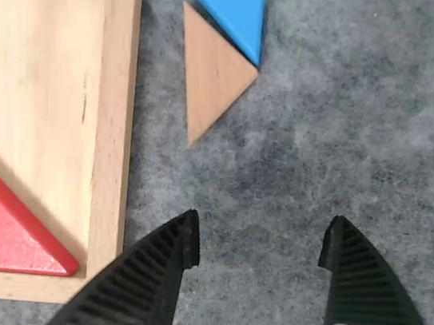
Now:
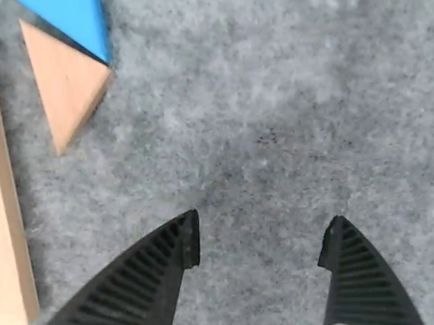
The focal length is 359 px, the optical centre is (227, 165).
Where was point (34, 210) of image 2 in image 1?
[139, 191]
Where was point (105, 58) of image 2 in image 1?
[257, 61]
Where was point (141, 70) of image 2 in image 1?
[282, 81]
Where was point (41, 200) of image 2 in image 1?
[149, 183]
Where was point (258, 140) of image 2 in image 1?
[376, 176]
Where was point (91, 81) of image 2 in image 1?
[238, 81]
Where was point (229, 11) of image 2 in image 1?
[383, 45]
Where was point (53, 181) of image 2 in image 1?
[166, 168]
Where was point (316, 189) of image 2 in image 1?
[418, 238]
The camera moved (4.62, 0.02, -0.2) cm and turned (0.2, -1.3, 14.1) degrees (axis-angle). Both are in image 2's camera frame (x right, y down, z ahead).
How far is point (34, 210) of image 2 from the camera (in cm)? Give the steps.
Match in image 1: (139, 191)
Lens distortion: small
With the camera's turn undone = (139, 191) rotated by (-0.2, 1.3, -14.1) degrees = (157, 212)
Parallax in x = 157 - 34 = 123 px
Pixels from centre = 157 - 227 = -70 px
Depth = (focal length * move right - pixels from centre * move ahead) / parallax = (359 * 4.62 - (-70) * (-0.2)) / 123 = (1658.58 - 14) / 123 = 1644.58 / 123 = 13.4 cm
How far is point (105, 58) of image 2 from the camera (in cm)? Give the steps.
Match in image 1: (257, 61)
Lens distortion: small
With the camera's turn undone = (257, 61) rotated by (-0.2, 1.3, -14.1) degrees = (239, 57)
Parallax in x = 239 - 105 = 134 px
Pixels from centre = 239 - 227 = 12 px
Depth = (focal length * move right - pixels from centre * move ahead) / parallax = (359 * 4.62 - 12 * (-0.2)) / 134 = (1658.58 - (-2.4)) / 134 = 1660.98 / 134 = 12.4 cm
